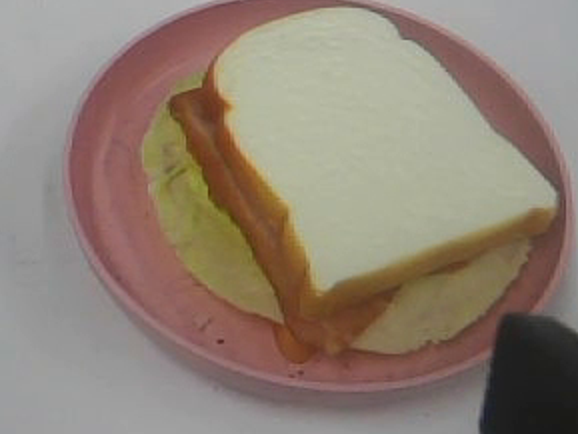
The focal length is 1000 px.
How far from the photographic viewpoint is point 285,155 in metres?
0.392

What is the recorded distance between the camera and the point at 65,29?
495 mm

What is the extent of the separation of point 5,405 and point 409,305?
0.158 meters

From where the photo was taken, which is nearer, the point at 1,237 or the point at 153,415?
the point at 153,415

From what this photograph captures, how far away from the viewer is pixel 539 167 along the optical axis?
1.408ft

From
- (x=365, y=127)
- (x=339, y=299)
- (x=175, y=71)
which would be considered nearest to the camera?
(x=339, y=299)

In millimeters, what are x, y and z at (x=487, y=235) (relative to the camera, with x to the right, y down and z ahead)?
(73, 6, 387)

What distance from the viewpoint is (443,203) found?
387 millimetres

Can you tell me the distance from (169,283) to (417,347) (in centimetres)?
9.9

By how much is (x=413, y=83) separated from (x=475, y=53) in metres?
0.053

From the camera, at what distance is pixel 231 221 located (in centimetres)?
39.9

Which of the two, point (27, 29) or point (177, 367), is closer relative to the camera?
point (177, 367)

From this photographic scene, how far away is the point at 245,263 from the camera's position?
0.394 m

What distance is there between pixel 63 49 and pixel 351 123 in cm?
16.6

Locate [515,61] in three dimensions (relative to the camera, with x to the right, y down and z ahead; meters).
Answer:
(0.112, -0.079, 0.513)

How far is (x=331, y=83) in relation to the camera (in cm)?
41.8

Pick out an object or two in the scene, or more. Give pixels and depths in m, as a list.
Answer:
- pink plate (111, 197): 0.421 m
- sandwich (365, 169): 0.392 m

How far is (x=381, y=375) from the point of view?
39.0 centimetres
